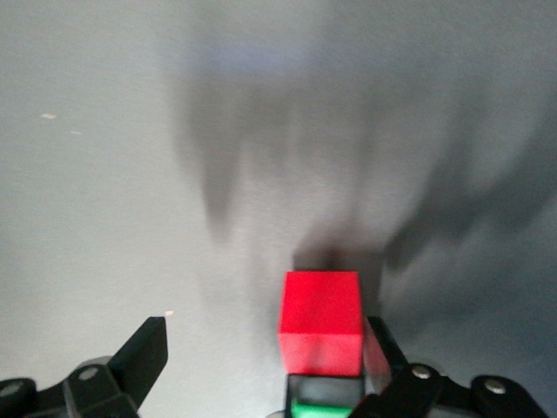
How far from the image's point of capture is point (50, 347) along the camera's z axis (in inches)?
9.81

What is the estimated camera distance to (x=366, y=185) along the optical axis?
0.469 ft

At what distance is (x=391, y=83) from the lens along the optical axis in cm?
12.1

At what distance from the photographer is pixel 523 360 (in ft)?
0.602

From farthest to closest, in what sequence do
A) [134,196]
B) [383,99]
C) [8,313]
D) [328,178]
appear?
[8,313] → [134,196] → [328,178] → [383,99]

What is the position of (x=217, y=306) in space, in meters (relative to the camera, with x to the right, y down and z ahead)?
(-0.037, 0.057, 0.198)

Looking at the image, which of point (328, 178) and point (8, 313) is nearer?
point (328, 178)

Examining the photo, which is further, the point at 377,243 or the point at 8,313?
the point at 8,313

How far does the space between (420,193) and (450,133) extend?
0.027 metres

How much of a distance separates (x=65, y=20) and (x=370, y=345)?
0.171m

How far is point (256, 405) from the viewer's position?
24.8cm

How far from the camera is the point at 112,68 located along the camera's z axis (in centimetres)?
13.2

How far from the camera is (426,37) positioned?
0.111 meters

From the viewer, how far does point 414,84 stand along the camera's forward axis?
120 millimetres

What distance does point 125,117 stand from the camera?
0.143m

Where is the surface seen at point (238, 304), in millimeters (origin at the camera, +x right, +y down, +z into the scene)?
(-24, 54, 194)

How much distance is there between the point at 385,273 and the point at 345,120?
80 millimetres

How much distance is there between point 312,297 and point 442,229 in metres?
0.066

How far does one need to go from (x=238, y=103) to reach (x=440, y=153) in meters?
0.082

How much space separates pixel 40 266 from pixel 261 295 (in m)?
0.136

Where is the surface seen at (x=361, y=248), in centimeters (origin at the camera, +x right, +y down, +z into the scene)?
(3.9, 1.8, 16.1)

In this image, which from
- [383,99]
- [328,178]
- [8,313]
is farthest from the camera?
[8,313]

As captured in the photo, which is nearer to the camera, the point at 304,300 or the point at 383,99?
the point at 383,99
